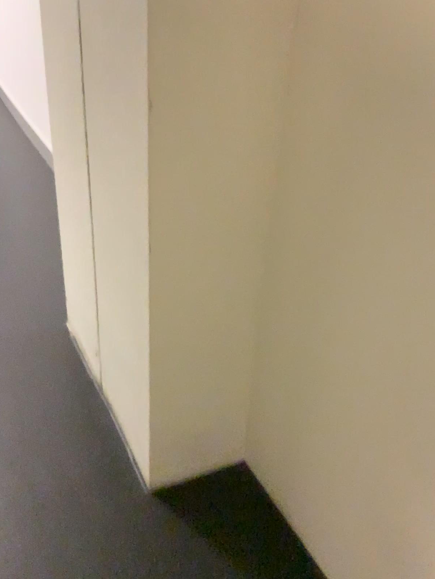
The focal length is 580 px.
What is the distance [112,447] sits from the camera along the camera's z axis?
1.09m

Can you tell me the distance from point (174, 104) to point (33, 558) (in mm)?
703

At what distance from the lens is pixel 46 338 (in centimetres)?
139

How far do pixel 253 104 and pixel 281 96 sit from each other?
46 millimetres

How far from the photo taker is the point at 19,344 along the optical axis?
1.36 metres

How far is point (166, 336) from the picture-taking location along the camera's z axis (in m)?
0.84

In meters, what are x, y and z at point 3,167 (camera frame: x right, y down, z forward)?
(-0.91, -0.52, 2.45)

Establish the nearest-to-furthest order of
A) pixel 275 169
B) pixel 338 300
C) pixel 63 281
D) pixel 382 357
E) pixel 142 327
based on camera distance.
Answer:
pixel 382 357, pixel 338 300, pixel 275 169, pixel 142 327, pixel 63 281

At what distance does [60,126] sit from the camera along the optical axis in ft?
3.36

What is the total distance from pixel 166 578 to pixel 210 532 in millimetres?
107

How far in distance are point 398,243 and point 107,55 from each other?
46 cm

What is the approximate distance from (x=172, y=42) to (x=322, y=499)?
2.13 feet

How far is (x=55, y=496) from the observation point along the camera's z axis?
0.99 metres

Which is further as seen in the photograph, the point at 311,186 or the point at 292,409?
the point at 292,409

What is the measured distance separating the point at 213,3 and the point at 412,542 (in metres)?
0.66

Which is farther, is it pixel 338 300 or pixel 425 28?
pixel 338 300

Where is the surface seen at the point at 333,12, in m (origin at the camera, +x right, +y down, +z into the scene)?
(0.13, -0.30, 0.65)

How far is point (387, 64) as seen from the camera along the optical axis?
59 cm

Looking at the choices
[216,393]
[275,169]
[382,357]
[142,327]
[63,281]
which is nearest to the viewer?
[382,357]

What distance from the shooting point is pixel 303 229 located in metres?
0.77

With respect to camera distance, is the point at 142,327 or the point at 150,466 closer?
the point at 142,327

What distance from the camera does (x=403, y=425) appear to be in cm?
66

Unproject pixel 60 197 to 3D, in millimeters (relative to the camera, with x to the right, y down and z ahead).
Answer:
(-318, -187, 1179)
